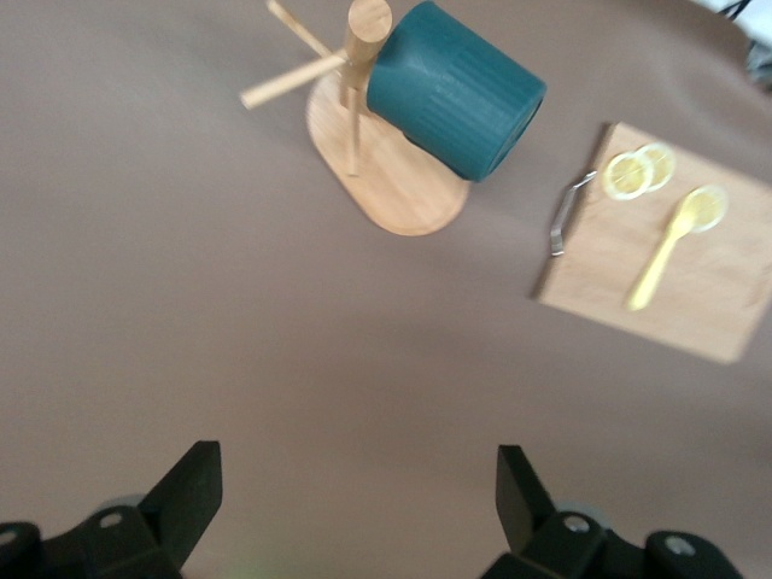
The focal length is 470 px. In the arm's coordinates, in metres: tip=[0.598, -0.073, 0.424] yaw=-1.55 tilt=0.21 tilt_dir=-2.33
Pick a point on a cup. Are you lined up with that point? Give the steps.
Cup: at (452, 91)
Spot straight below the gripper: (329, 265)
Error right in the picture ≈ 0.076 m
Error up in the picture ≈ 0.153 m
Picture right, in the arm's axes = (cos(yaw), sin(yaw)) = (cos(-1.55), sin(-1.55)) = (0.021, -1.000)
Picture up, in the arm's axes = (-sin(yaw), cos(yaw)) = (1.000, 0.021)
Move = error right * picture right + error up * picture up = 0.076 * (0.021, -1.000) + 0.153 * (1.000, 0.021) = (0.155, -0.073) m
Target = tip + move = (0.598, -0.073) + (0.155, -0.073) = (0.753, -0.146) m
Distance to move = sqrt(0.155^2 + (-0.073)^2) = 0.171 m
Lined up (within 0.02 m)? 0.171 >= 0.02, so no
